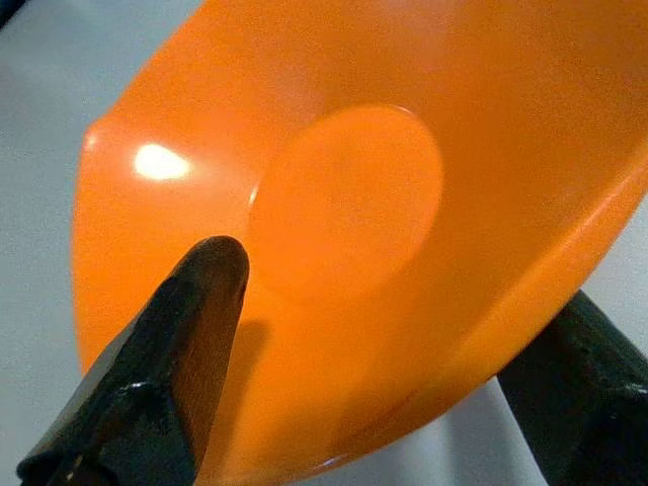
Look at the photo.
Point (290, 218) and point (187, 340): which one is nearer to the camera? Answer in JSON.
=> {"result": "point (187, 340)"}
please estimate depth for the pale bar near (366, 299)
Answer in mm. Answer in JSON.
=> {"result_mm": null}
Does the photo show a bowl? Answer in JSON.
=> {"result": true}
